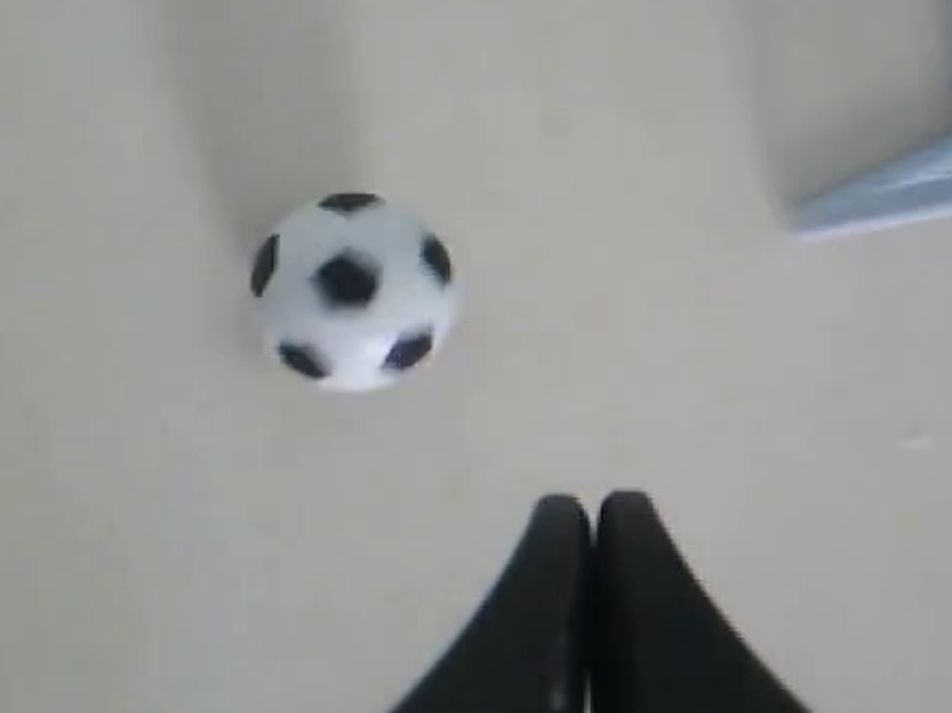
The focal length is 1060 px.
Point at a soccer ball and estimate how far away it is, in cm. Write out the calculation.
Pixel: (352, 283)
Endpoints: (266, 335), (445, 246)
Size in the image = sqrt((445 - 266)**2 + (335 - 246)**2) = 200 px
Actual size ~ 3.7 cm
Depth = focal length * actual size / size in the image = 1060 * 3.7 / 200 = 19.6 cm
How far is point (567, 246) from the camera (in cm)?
22.2
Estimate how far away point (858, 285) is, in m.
0.269
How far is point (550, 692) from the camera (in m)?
0.077
